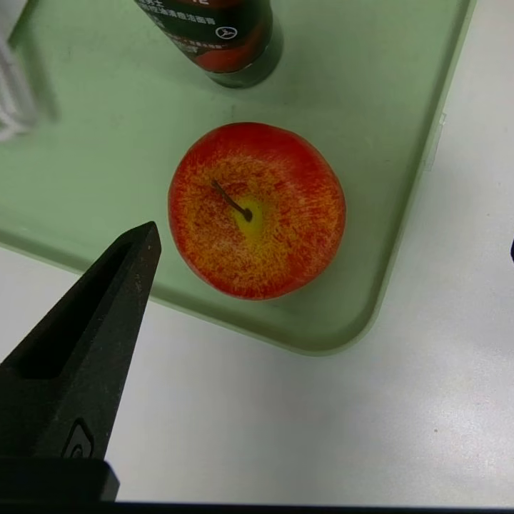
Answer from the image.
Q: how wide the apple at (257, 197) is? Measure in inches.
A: 2.8 inches.
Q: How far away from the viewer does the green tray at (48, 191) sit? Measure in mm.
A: 282 millimetres.
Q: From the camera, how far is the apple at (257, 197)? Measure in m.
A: 0.189 metres.
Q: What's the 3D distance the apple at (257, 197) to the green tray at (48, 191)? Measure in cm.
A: 16.5 centimetres.
